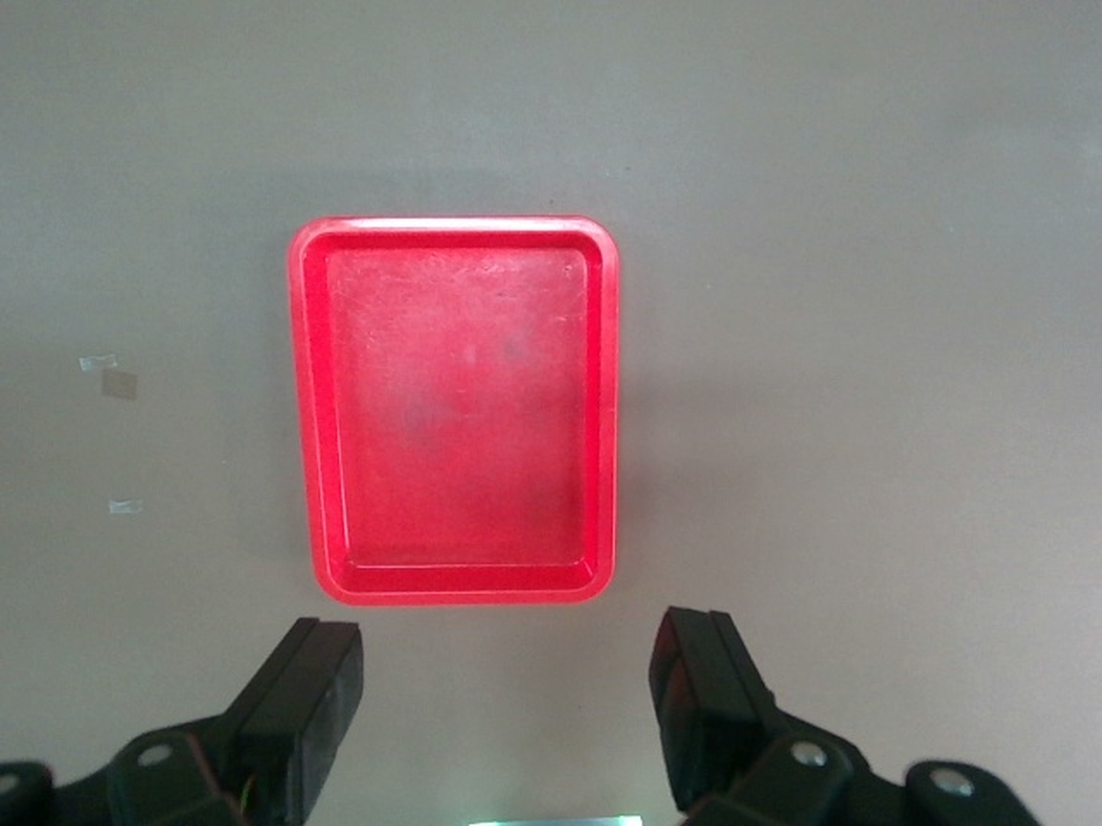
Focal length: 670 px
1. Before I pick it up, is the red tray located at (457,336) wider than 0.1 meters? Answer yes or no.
Yes.
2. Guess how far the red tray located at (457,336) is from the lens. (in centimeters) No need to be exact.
57 centimeters from the camera.
